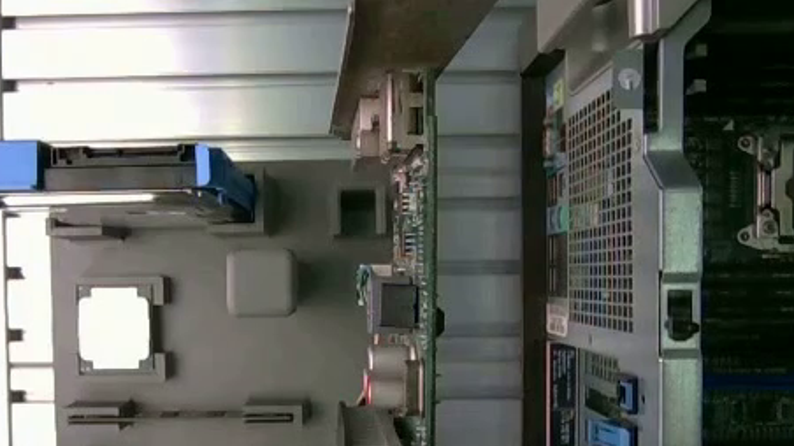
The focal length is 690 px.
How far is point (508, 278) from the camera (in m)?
0.436
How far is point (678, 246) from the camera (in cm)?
26.8
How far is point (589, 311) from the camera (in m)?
0.348
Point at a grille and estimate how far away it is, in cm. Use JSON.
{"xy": [598, 132], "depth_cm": 33.4}
